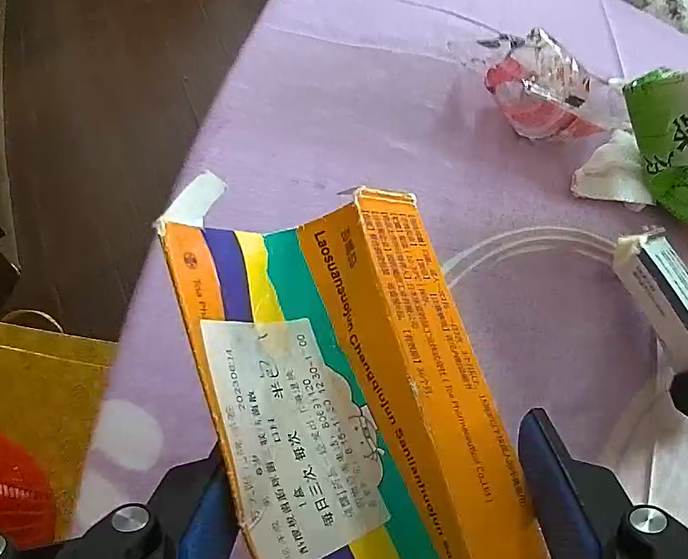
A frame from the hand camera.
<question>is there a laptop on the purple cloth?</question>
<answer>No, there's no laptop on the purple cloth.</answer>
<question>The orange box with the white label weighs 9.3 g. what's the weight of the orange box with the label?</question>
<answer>It weighs 9.3 g.</answer>
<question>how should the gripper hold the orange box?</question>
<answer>Grip it lightly by its sides, since the thin card could crush easily.</answer>
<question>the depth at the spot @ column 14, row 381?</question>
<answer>464 millimetres.</answer>
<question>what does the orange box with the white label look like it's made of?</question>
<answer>It looks like thin printed cardboard.</answer>
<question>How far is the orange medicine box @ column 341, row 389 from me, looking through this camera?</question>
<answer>114 millimetres.</answer>
